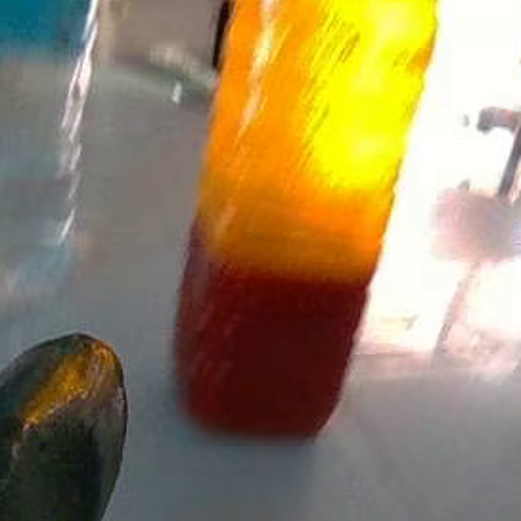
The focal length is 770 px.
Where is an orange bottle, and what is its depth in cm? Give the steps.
Location: (311, 146)
Opposite edges: (207, 141), (399, 175)
Size in the image = sqrt((399 - 207)^2 + (175 - 141)^2) = 195 px
Actual size ≈ 5.6 cm
Depth = focal length * actual size / size in the image = 770 * 5.6 / 195 = 22.1 cm
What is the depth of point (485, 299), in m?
0.434
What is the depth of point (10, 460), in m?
0.071
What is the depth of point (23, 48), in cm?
25.0
